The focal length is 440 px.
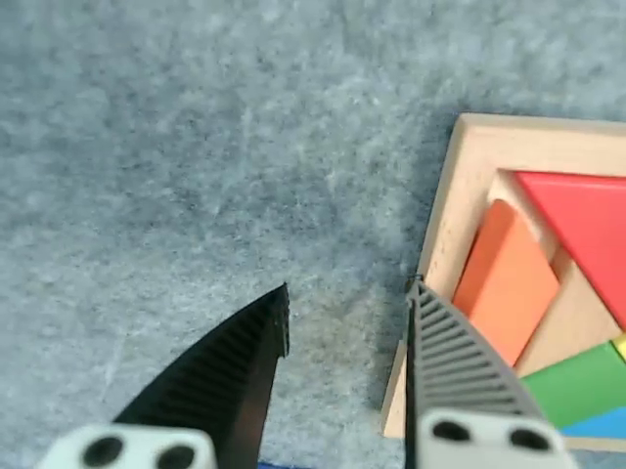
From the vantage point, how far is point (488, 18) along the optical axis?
3.52 inches

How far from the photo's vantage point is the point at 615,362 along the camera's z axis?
5.16 inches

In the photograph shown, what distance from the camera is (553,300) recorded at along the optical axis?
12.0 cm

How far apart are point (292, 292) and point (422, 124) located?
6.2 centimetres

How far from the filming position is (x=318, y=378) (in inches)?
6.24

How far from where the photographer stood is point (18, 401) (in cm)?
17.5

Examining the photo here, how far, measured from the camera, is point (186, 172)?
0.112 metres

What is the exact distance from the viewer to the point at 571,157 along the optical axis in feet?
0.317

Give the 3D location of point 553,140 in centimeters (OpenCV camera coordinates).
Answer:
(5.1, -2.0, 9.5)

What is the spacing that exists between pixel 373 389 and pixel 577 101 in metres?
0.112

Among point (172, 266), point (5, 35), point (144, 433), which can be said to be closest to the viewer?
point (144, 433)

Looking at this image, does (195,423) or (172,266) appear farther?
(172,266)

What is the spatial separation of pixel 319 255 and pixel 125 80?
0.214 ft

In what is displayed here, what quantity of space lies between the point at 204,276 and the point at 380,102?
0.071 metres

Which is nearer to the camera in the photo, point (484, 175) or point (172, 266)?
point (484, 175)

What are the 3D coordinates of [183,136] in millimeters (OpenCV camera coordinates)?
(-31, -24, 107)

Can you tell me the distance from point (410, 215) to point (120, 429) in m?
0.081

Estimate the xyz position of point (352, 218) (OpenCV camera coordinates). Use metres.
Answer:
(0.011, -0.005, 0.118)

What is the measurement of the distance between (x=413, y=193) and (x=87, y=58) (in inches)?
3.22

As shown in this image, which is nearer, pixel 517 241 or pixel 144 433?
pixel 144 433

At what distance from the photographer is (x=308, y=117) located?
0.337 ft

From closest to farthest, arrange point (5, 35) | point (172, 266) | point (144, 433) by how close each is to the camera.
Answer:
point (144, 433) → point (5, 35) → point (172, 266)

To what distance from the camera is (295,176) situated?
112mm
